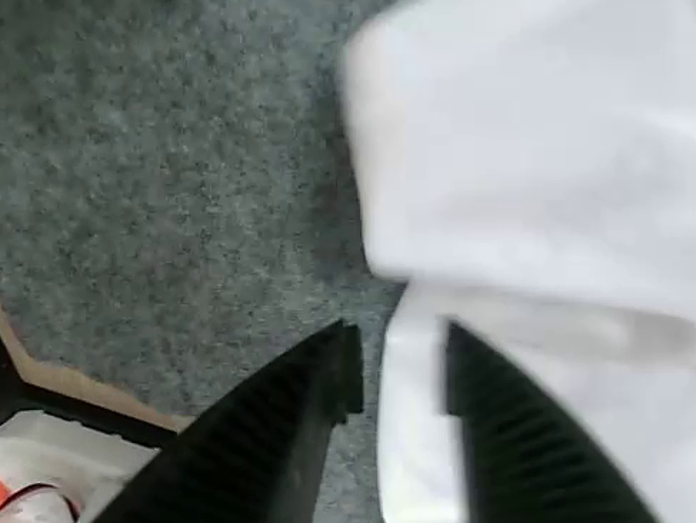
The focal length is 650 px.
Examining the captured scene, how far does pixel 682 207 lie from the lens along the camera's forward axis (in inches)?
7.38

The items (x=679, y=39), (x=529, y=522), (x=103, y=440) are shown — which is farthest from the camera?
(x=103, y=440)

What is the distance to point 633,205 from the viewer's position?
188mm

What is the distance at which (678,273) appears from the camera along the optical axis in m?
0.195

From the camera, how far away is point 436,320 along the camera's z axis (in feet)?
0.684

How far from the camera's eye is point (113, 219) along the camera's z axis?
0.206 meters

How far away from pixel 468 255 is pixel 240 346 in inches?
3.31

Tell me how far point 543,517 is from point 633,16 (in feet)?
0.452

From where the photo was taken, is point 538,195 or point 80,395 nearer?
point 538,195

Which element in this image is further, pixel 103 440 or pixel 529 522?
pixel 103 440

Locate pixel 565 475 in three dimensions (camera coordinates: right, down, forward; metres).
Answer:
(0.031, 0.030, 0.091)

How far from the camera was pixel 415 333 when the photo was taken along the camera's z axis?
0.694ft

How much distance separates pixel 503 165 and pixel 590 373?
3.11 inches

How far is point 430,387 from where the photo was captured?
0.722 ft

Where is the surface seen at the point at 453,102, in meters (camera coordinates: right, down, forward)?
(0.030, -0.044, 0.181)

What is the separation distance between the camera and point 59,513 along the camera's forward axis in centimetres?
23.5

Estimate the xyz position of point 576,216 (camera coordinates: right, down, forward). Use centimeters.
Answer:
(6.8, -1.3, 19.1)

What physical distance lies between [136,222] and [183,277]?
2.3 centimetres

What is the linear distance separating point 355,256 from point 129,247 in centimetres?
7.2

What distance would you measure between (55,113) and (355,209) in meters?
0.090

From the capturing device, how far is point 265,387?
0.376 ft

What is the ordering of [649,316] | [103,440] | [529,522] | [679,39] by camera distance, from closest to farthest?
[529,522]
[679,39]
[649,316]
[103,440]
